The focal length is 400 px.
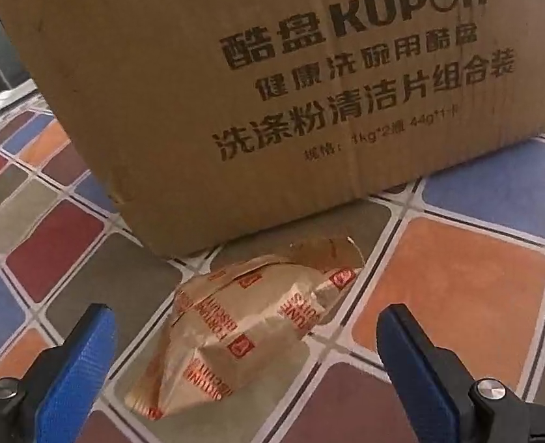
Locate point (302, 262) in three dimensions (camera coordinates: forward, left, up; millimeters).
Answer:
(123, -9, -13)

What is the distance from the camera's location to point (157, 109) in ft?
0.43

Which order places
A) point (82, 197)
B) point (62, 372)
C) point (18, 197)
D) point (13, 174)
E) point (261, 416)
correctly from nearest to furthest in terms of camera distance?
point (62, 372) → point (261, 416) → point (82, 197) → point (18, 197) → point (13, 174)

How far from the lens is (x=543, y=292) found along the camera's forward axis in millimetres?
128

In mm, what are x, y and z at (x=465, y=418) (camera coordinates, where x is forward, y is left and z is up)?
(67, -40, -40)

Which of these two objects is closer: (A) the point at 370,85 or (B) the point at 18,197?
(A) the point at 370,85

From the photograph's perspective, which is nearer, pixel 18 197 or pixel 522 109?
pixel 522 109

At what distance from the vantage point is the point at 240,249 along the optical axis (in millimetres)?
186

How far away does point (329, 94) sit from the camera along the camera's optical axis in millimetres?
138

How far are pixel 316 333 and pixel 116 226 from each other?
0.14m

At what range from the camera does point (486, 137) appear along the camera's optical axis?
166 mm

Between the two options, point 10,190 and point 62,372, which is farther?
point 10,190

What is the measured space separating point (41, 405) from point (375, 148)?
5.74 inches

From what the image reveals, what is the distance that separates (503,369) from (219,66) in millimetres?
142

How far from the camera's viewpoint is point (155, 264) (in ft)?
0.64

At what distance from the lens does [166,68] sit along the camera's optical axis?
0.394 ft

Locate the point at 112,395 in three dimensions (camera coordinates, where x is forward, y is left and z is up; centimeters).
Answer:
(15.0, 6.7, -7.6)

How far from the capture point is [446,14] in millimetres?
120

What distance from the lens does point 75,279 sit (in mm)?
204

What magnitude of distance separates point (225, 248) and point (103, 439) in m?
0.10

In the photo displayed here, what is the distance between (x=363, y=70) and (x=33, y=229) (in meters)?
0.24

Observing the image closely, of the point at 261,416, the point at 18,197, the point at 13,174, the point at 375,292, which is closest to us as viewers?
the point at 261,416

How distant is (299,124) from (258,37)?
0.04 metres
